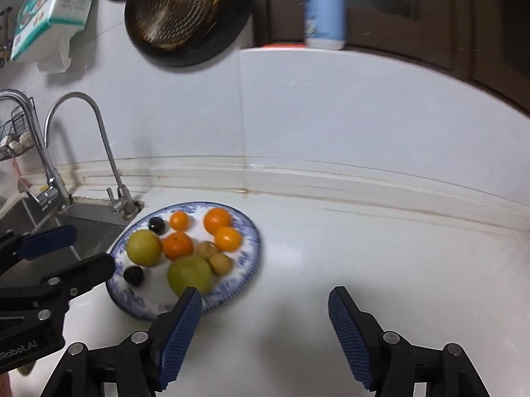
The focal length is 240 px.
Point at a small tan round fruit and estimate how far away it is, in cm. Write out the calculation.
Position in the image: (221, 264)
Edges: (212, 255), (229, 272)
Apparent size = √((229 − 212)² + (272 − 255)²) = 24 px
Real size ≈ 2.7 cm
Distance from the camera = focal length × real size / apparent size = 240 × 2.7 / 24 = 27.0 cm
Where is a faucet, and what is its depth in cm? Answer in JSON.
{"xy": [123, 205], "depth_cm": 37.8}
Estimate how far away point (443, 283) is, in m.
0.25
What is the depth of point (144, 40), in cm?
24.7
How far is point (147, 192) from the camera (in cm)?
44.2
